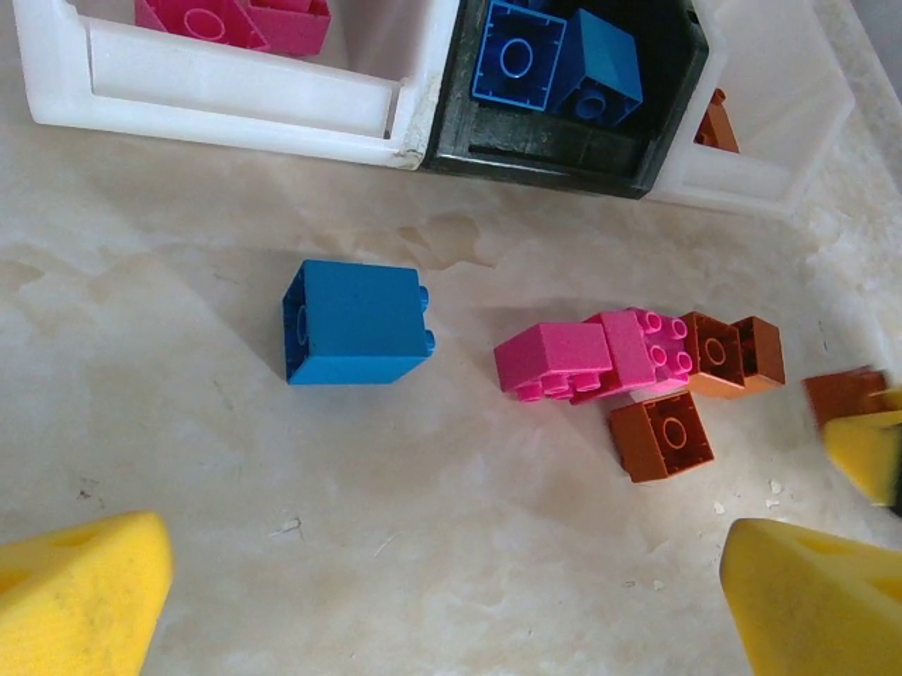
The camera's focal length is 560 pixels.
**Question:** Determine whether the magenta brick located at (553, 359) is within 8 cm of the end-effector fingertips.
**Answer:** nope

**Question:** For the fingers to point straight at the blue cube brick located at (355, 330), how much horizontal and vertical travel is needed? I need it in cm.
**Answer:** left 3, up 0

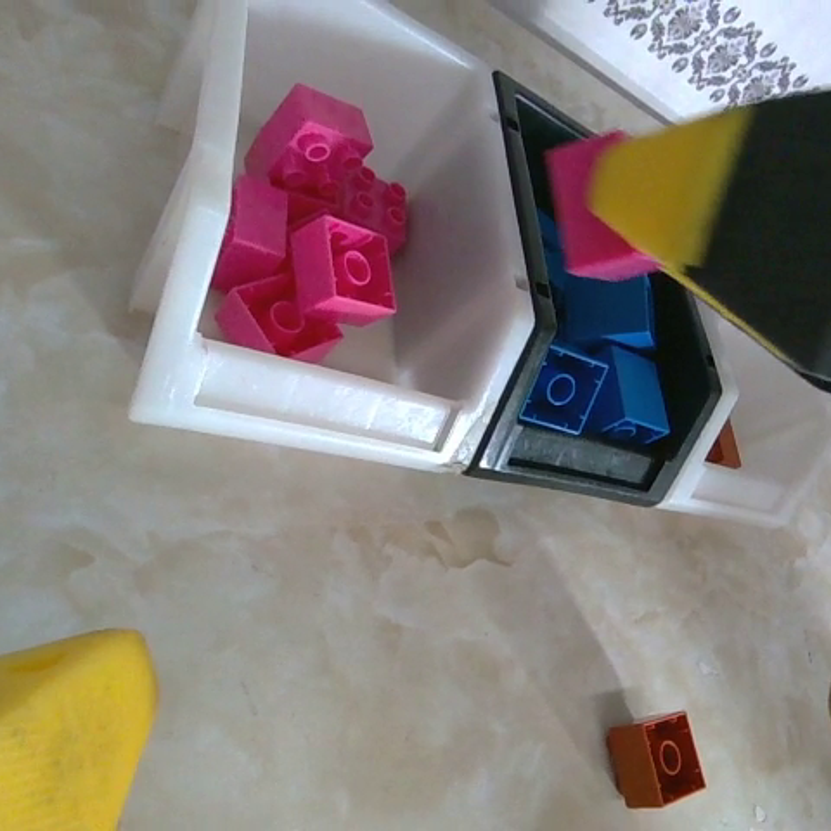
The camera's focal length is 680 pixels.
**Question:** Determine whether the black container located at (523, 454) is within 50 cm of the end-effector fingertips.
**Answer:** yep

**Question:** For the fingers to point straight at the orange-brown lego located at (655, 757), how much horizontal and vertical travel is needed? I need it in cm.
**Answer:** right 7, down 18

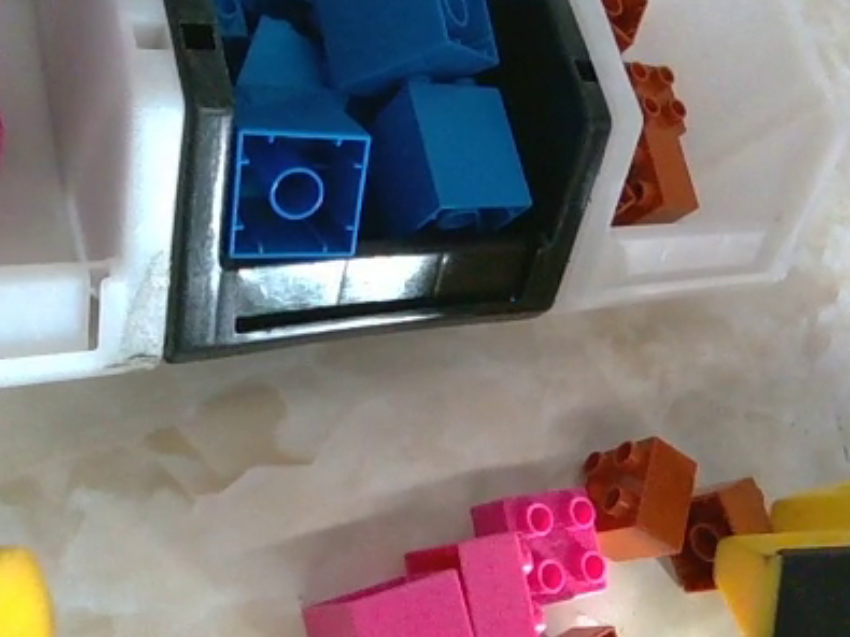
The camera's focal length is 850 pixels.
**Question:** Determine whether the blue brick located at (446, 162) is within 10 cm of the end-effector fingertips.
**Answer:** nope

